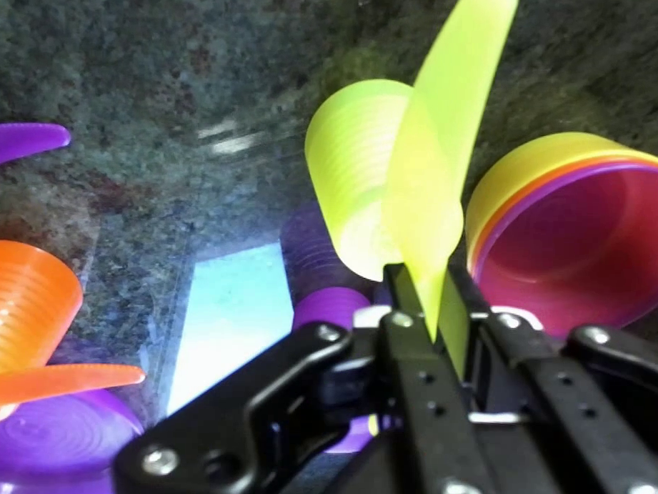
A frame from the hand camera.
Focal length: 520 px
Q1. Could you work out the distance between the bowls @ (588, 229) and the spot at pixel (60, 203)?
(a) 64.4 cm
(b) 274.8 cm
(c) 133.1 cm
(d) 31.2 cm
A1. (d)

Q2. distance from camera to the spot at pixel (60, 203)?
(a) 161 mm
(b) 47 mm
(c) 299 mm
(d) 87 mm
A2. (c)

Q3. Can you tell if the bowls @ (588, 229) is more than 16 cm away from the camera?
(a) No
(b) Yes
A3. (b)

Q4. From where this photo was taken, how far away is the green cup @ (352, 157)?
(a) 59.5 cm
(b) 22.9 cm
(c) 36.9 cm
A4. (b)

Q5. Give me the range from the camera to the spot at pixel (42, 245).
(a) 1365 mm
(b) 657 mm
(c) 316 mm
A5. (c)

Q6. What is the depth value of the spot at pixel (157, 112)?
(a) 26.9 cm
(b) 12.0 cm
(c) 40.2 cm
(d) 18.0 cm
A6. (a)

